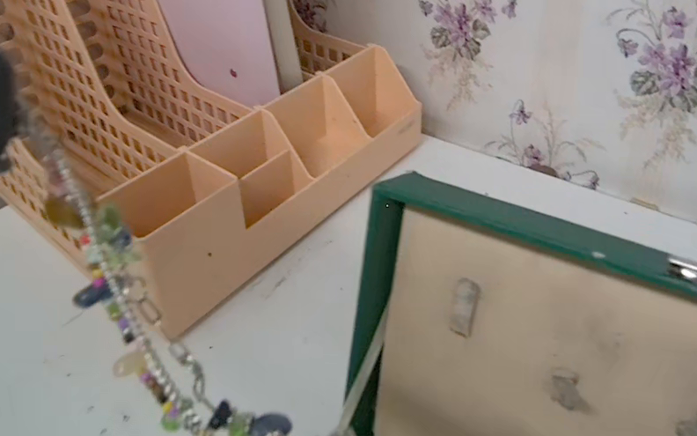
In three-dimensional space, how far apart are the spot at [312, 412] and the spot at [49, 258]?
Roughly 0.280m
In three-dimensional space, how far apart are the spot at [521, 395] and the spot at [517, 110]?
Roughly 0.429m
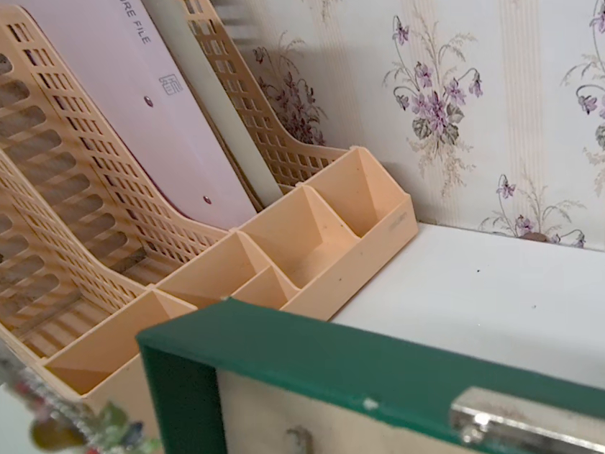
In three-dimensional space, how far apart are the spot at [256, 282] and the spot at [242, 320]?
Roughly 0.294m
In three-dimensional space, how far apart are the spot at [419, 99] and the spot at [419, 178]?
Roughly 0.086m
